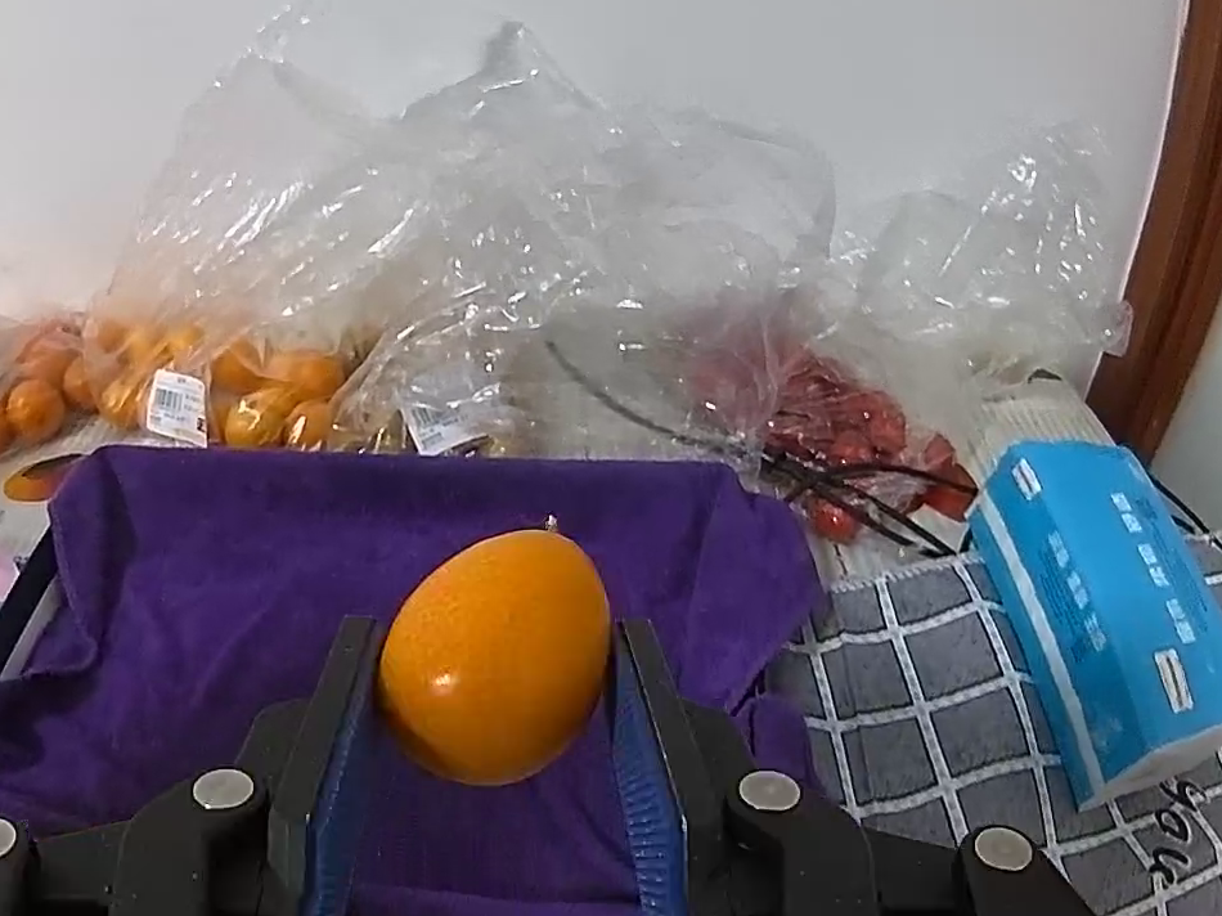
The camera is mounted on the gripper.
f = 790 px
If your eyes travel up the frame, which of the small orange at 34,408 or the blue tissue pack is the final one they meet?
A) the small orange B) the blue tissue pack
A)

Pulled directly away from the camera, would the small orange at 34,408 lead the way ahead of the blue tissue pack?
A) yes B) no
A)

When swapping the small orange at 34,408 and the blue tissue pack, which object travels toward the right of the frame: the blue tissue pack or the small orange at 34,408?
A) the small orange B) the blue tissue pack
A)

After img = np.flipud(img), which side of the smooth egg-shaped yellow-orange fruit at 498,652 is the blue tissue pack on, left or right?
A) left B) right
B)

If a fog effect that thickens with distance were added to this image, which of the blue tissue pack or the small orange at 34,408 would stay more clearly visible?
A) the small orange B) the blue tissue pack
B)

